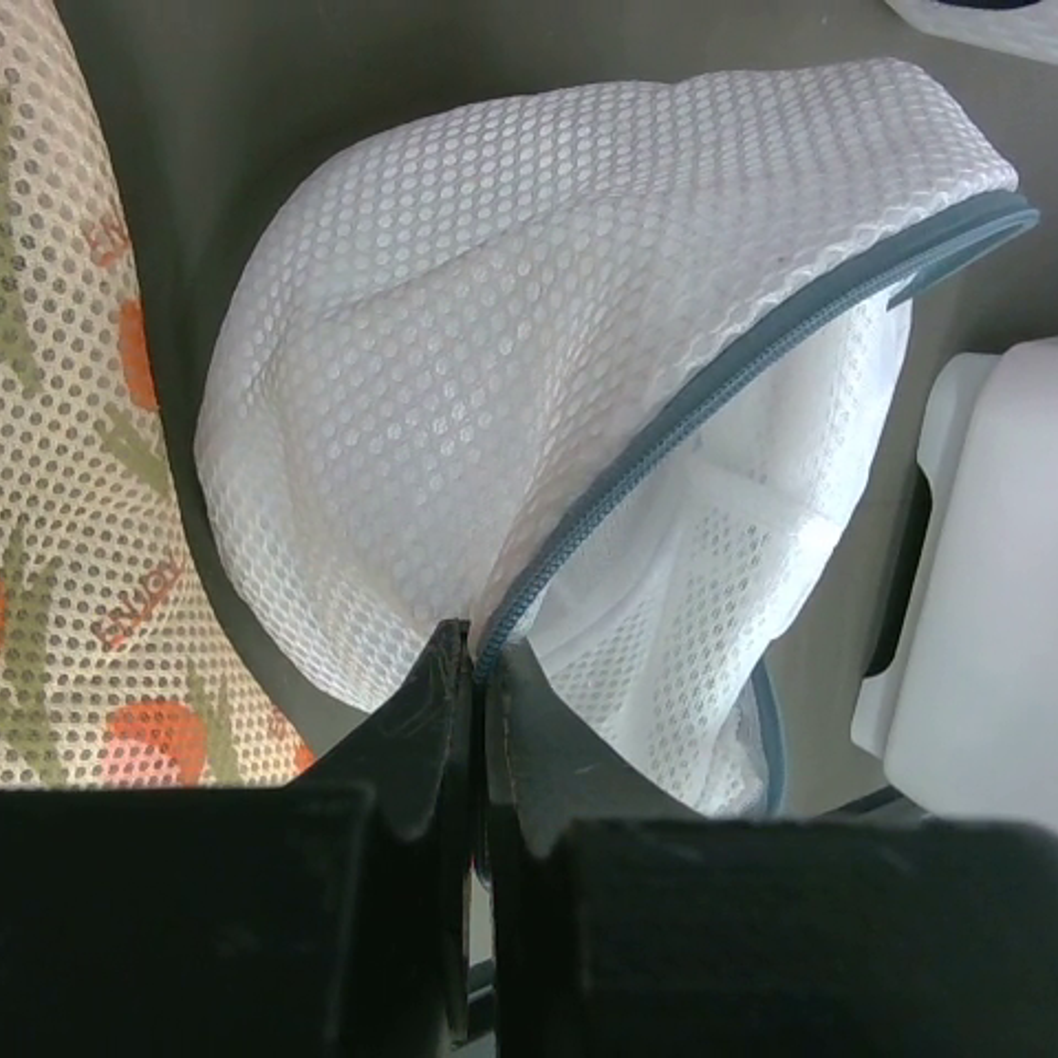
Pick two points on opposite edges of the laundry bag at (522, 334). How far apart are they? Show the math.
True size ~ 13.4 cm
Edge pixels: (276, 220), (858, 490)
Size in the image = sqrt((858 - 276)**2 + (490 - 220)**2) = 642 px
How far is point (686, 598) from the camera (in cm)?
18.9
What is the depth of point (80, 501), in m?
0.151
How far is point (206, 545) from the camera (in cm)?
20.9
